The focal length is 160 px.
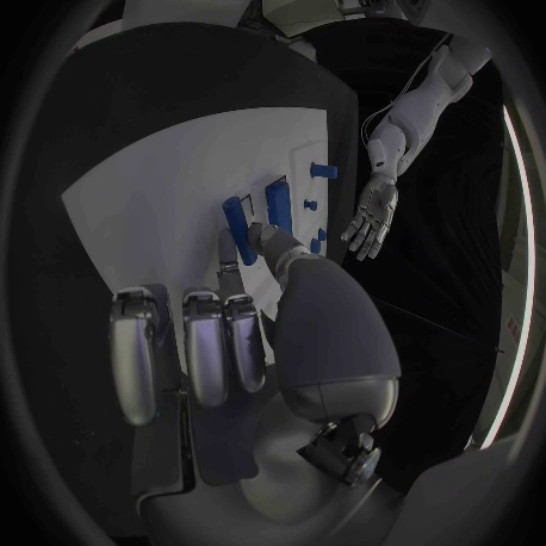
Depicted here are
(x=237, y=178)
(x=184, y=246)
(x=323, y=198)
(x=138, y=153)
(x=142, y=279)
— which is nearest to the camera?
(x=138, y=153)

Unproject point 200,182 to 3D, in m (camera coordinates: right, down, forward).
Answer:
(-0.062, -0.062, 0.121)

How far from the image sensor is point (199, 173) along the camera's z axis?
0.118 meters

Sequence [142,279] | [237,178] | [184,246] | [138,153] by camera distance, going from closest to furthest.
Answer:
[138,153], [142,279], [184,246], [237,178]

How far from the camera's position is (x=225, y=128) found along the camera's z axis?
0.407 ft

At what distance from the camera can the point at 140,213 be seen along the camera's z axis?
8.9cm

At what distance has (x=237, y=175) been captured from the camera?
148mm

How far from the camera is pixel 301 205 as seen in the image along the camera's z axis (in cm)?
24.8

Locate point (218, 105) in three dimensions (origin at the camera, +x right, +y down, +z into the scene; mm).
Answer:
(-49, -124, 112)

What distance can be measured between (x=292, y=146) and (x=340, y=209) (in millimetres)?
328

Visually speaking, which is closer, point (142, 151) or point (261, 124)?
point (142, 151)

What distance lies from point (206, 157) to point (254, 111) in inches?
3.01

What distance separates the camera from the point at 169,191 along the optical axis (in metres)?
0.103

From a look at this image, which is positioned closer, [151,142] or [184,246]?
[151,142]

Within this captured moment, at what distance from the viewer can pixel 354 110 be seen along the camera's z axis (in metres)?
0.435

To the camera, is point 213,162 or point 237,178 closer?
point 213,162

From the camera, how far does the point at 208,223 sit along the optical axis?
136 millimetres

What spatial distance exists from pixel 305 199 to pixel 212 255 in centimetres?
17.8

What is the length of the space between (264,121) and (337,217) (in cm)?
37.8

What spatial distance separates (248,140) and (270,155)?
36 millimetres

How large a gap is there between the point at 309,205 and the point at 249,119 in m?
0.144

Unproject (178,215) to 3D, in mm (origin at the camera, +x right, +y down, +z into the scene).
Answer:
(-76, -38, 113)

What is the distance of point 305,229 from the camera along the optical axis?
28.4 centimetres
